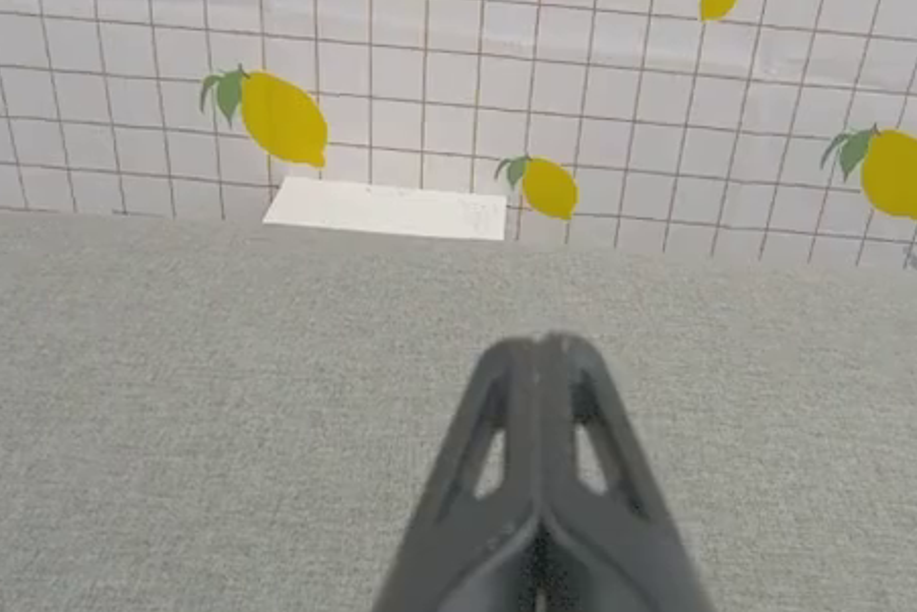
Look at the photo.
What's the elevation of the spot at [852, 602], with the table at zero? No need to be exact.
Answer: Approx. 0.00 meters.
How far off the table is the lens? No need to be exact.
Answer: Approx. 0.22 meters.
